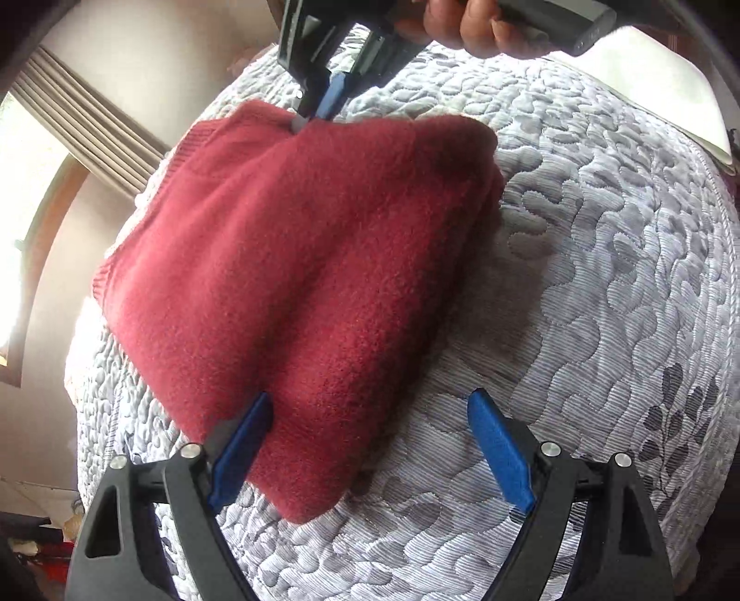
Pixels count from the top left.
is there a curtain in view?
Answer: Yes, there's a curtain beside the window.
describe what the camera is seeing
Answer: A folded knit garment lies on a quilted bed cover, with one gripper holding its far edge and another gripper's blue-tipped fingers in the foreground.
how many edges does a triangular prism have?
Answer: Nine edges
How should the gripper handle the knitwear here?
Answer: Pinch a folded edge gently, avoid snagging
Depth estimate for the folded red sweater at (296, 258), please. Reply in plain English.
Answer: In camera coordinates, the folded red sweater at (296, 258) has a depth of 0.125 metres.
